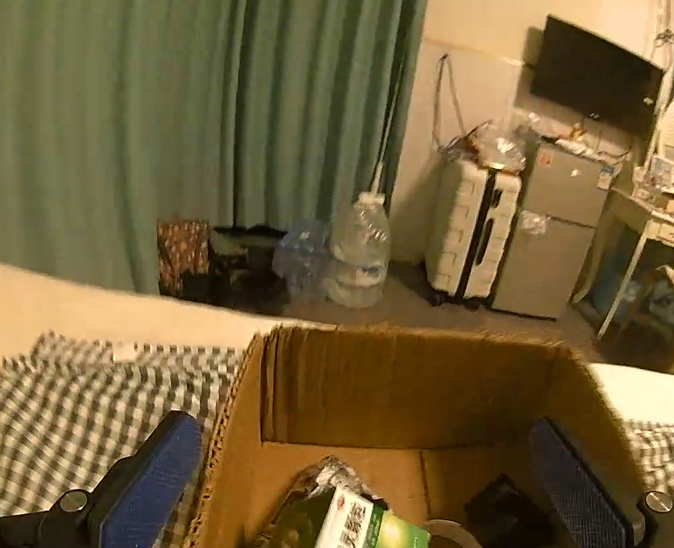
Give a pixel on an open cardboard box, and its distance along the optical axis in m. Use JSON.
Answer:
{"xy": [414, 376], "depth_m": 0.325}

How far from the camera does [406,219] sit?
6.747 feet

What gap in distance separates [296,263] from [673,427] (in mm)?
1459

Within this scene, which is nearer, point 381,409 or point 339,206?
point 381,409

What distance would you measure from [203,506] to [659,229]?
1.978m

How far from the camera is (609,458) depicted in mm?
216

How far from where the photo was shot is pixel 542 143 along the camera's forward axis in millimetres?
1434

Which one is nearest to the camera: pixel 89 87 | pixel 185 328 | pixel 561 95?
pixel 185 328

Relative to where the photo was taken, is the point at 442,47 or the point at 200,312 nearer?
the point at 200,312

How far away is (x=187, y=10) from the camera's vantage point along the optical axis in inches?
52.01

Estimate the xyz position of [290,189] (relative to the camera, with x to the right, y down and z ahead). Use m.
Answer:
(-0.246, -0.445, 2.107)

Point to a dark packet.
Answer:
(275, 540)

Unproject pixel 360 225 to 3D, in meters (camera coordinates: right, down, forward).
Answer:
(0.087, -0.185, 1.556)

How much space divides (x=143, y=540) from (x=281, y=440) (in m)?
0.304

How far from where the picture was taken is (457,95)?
1740mm

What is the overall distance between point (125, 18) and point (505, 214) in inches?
62.21

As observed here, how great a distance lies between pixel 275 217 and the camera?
219.2 cm

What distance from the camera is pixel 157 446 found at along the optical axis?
0.084m

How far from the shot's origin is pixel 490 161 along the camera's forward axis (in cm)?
151.8
